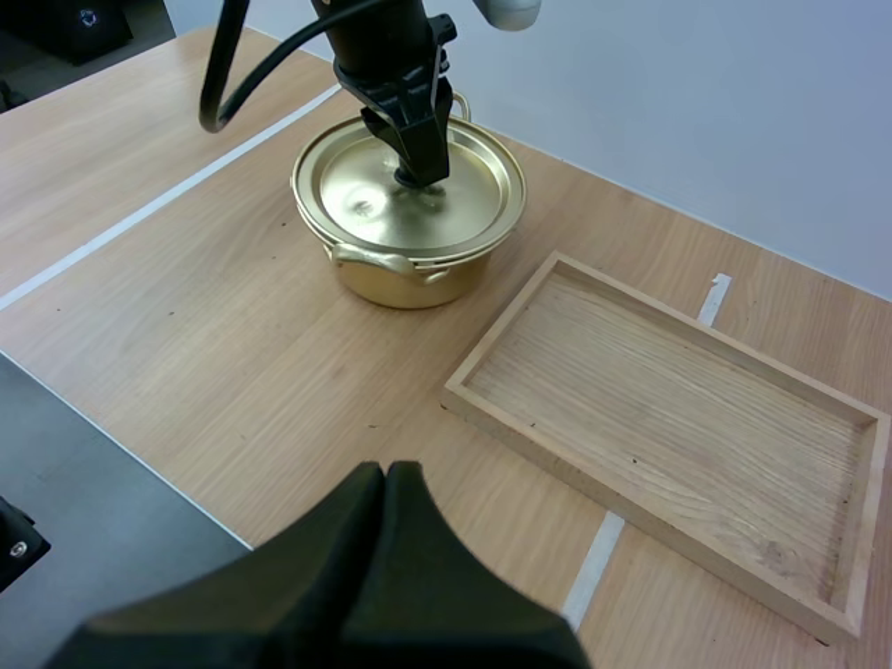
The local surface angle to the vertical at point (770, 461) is 89 degrees.
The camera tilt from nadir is 37 degrees.
